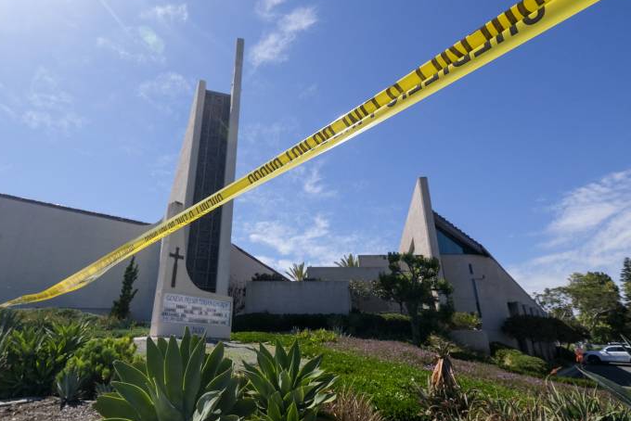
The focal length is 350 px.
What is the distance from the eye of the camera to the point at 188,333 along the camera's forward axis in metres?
2.84

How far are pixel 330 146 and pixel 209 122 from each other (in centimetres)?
2068

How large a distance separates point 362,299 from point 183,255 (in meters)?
15.0

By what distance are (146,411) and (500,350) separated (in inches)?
862

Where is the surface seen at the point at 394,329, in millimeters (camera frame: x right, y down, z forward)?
(4102, 6345, 19843)

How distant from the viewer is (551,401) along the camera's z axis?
14.4ft

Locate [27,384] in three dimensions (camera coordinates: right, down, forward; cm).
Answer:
(-419, 251, 474)

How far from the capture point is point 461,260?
84.0 feet

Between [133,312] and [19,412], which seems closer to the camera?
[19,412]

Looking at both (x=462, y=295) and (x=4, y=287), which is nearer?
(x=4, y=287)

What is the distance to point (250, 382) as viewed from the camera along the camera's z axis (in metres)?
3.35

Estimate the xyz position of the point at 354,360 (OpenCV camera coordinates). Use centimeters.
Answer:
(88, 372, 915)

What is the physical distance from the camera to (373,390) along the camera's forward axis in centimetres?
590

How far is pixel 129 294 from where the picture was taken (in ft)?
64.4

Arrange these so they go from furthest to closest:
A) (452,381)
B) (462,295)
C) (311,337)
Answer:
(462,295) → (311,337) → (452,381)

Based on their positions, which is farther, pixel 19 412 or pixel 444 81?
pixel 19 412

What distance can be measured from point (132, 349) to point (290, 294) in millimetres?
17141

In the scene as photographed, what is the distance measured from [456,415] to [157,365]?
13.3 ft

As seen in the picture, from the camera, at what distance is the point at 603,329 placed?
44.5 m

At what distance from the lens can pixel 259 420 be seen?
278 centimetres

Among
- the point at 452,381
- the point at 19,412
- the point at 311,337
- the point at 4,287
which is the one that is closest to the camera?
the point at 19,412

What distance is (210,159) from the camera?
21498 mm

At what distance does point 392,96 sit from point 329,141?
2.80 feet
